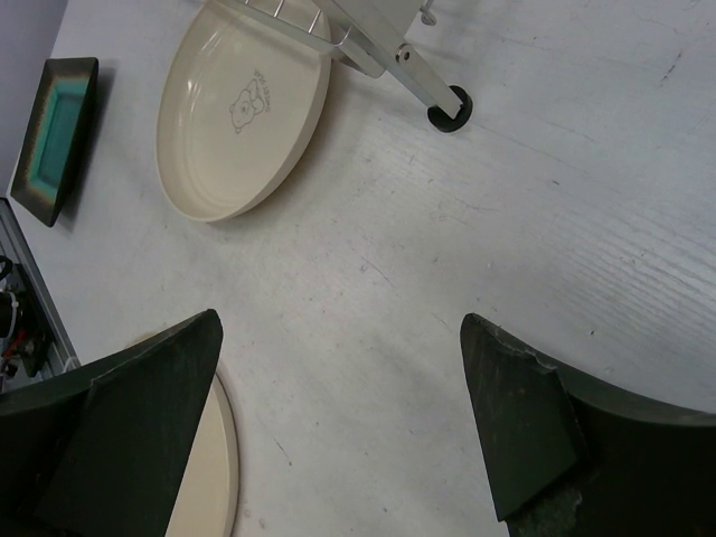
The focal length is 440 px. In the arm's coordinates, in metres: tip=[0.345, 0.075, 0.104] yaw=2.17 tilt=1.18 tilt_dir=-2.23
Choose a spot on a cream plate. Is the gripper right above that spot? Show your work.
Cream plate: pixel (241, 113)
Where the gripper would land: (453, 337)
Offset right in the picture ≈ -0.172 m
Offset up in the picture ≈ 0.181 m
Picture right, in the arm's axes = (cos(yaw), sin(yaw)) = (cos(2.17), sin(2.17)) = (-0.564, 0.826)
Picture up, in the arm's axes = (-sin(yaw), cos(yaw)) = (-0.826, -0.564)
Move = offset right × picture right + offset up × picture up = -0.172 × (-0.564, 0.826) + 0.181 × (-0.826, -0.564) = (-0.052, -0.244) m
New position = tip + move = (0.345, 0.075) + (-0.052, -0.244) = (0.293, -0.169) m
Distance to move = √((-0.052)² + (-0.244)²) = 0.249 m
Lined up (within 0.02 m)? 0.249 ≥ 0.02, so no
